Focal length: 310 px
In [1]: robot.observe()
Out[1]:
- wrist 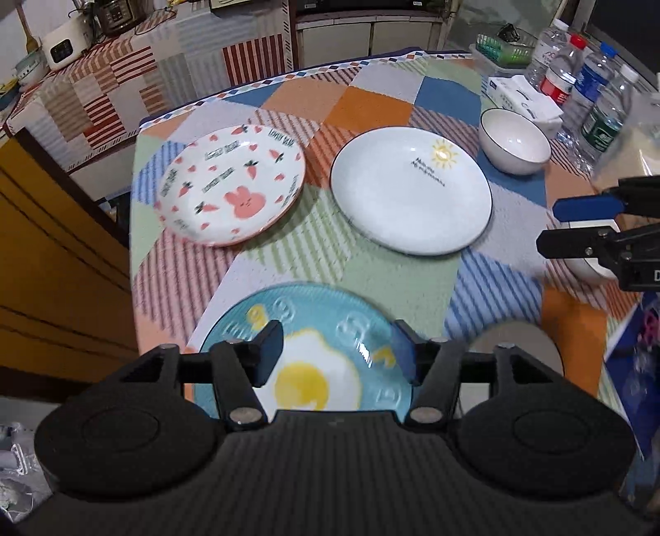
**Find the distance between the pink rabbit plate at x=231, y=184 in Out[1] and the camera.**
Around 0.383 m.

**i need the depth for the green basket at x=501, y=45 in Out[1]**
Around 0.430 m.

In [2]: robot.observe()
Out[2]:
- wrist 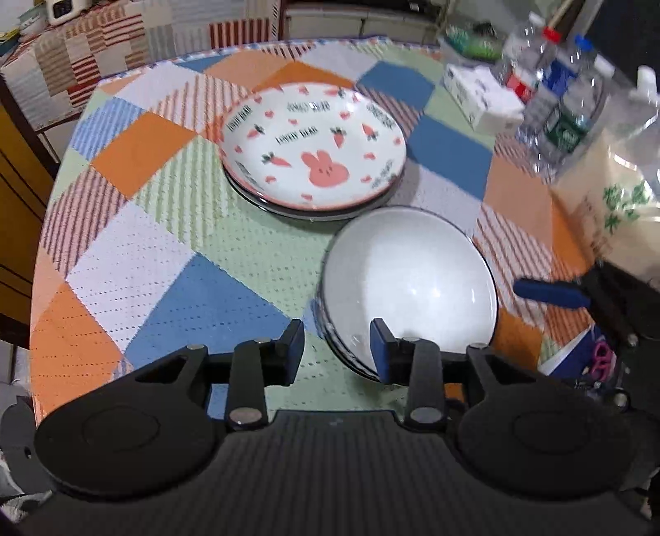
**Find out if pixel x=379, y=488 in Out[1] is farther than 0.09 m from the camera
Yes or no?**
No.

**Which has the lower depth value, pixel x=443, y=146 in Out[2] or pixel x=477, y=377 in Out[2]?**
Pixel x=477, y=377 in Out[2].

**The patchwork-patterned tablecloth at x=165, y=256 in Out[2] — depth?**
Around 0.271 m.

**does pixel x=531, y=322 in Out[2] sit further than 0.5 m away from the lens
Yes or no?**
No.

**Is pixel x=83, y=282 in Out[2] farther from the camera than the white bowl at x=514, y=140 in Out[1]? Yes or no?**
No.

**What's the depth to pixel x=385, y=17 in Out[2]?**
Around 1.026 m.

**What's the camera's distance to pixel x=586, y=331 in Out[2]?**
Around 0.285 m.

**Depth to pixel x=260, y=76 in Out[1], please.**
Around 1.144 m.

